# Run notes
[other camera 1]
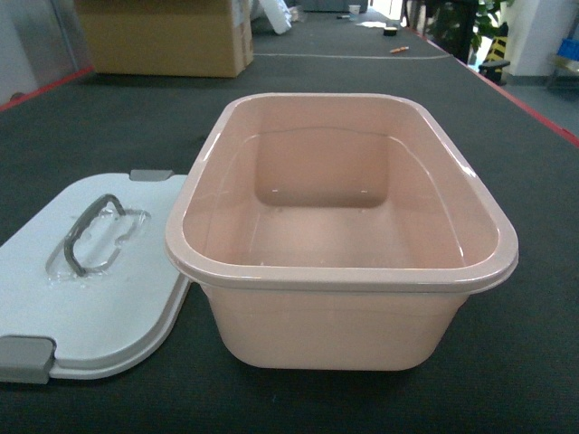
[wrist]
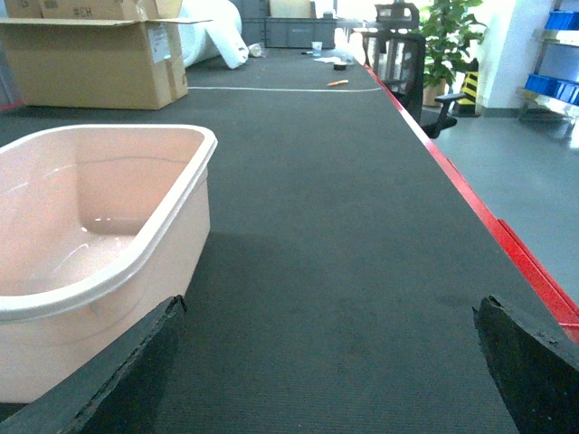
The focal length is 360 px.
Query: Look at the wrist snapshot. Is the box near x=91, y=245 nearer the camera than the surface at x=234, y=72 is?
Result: Yes
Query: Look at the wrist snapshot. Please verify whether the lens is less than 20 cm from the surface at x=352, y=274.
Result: No
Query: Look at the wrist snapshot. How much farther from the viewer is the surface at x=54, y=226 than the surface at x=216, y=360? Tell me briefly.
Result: Around 11.6 cm deeper.
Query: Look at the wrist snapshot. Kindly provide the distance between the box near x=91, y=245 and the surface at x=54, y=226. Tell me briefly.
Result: Just about 4.9 cm.
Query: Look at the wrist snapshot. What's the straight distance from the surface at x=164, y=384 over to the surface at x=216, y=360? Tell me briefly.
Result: Best guess: 27.3 cm.
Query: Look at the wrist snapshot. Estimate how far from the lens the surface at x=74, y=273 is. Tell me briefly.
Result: Somewhere near 43.8 cm.
